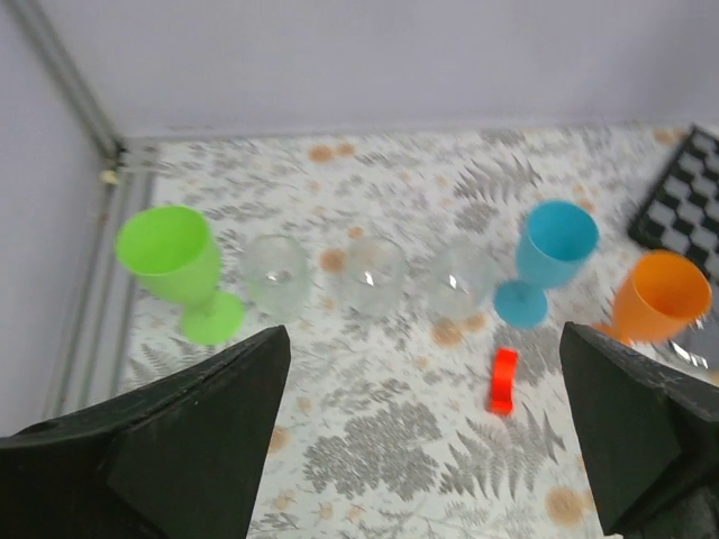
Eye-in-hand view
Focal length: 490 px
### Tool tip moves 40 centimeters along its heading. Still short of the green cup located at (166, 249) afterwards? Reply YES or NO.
NO

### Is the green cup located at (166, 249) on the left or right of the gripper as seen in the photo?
left

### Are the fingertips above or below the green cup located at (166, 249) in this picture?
below

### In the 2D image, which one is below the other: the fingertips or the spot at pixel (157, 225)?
the fingertips

